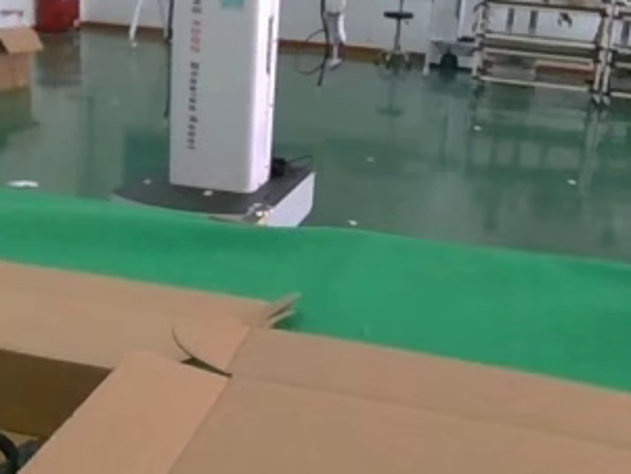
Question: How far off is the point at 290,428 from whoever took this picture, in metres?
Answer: 0.434 m

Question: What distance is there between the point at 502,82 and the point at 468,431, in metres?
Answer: 5.920 m

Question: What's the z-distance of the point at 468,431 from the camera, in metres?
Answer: 0.450 m

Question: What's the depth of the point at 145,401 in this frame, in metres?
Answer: 0.415 m

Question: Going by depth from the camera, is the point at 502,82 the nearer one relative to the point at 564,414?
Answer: no

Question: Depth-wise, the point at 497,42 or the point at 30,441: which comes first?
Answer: the point at 30,441

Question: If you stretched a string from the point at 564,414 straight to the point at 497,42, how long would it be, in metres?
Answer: 5.848 m

